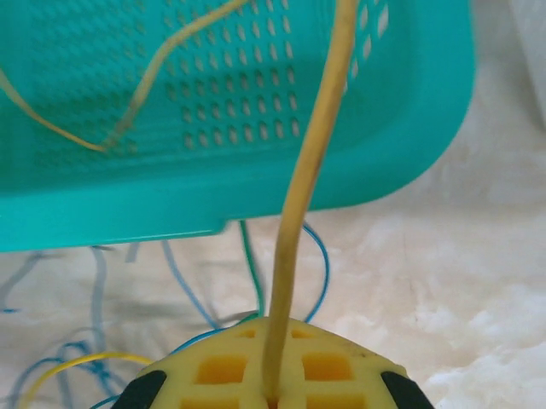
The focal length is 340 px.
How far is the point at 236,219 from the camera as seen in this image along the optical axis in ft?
0.270

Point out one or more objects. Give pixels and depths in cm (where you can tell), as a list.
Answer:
- yellow cable (312, 170)
- teal basket (256, 111): 18.8 cm

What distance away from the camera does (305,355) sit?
7.1 cm

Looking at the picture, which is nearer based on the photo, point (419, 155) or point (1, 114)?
point (419, 155)

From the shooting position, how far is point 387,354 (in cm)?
17.1

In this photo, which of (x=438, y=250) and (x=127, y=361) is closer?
(x=438, y=250)

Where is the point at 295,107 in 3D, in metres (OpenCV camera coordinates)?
(0.012, -0.055, 0.185)

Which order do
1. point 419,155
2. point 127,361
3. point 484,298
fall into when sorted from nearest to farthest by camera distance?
point 419,155, point 484,298, point 127,361

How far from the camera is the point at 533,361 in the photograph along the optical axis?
6.32 inches

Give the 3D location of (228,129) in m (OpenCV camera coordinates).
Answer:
(-0.026, -0.044, 0.191)

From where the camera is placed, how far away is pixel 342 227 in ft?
0.589

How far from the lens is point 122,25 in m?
0.205

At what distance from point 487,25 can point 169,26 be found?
6.99 inches

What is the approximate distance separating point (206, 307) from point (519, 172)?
0.179 metres

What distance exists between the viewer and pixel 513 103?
0.558ft

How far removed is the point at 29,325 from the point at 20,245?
0.154m

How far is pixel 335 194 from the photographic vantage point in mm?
78

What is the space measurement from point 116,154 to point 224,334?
0.158m
